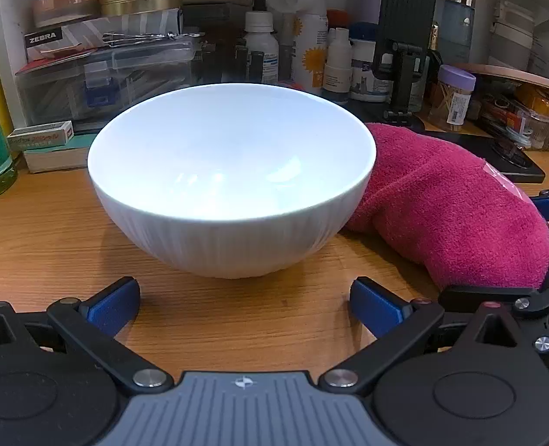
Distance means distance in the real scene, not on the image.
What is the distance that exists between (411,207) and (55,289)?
0.649 ft

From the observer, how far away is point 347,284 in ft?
0.537

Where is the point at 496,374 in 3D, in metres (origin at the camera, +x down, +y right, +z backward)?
(0.034, 0.049, -0.053)

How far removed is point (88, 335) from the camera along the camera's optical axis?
0.070 m

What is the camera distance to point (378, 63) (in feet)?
0.900

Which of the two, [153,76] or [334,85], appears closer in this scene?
[153,76]

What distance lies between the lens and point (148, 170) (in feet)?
0.520

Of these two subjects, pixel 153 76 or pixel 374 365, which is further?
pixel 153 76

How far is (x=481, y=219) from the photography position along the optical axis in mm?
135

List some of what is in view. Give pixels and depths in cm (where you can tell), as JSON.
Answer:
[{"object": "pink towel", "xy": [448, 211], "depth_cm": 14.3}, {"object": "bowl", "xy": [231, 180]}]

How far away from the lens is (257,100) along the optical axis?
184mm

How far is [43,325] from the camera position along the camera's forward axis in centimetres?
7.2

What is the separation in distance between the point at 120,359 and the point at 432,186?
151mm

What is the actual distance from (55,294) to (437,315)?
0.587ft

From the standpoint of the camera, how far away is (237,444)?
45 millimetres

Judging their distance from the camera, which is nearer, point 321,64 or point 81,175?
point 81,175

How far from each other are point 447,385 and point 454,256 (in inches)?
3.92

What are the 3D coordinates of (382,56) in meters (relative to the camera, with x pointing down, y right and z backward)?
(-0.158, 0.106, -0.268)
